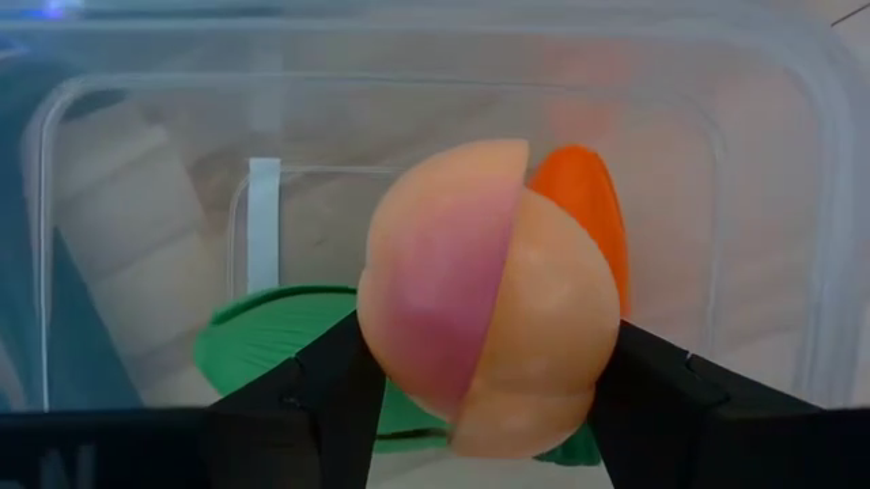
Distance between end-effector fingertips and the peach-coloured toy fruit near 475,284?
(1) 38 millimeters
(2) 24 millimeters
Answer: 1
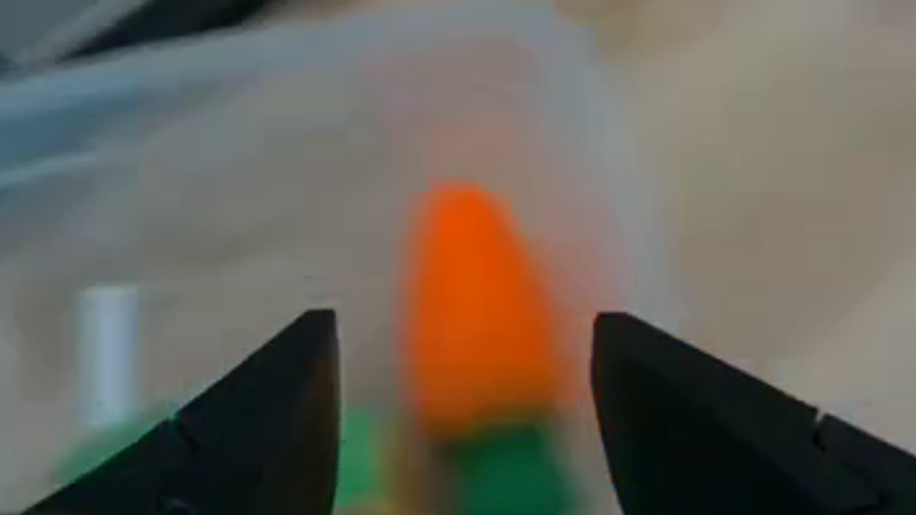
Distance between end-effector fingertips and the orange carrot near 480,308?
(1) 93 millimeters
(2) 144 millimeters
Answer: 1
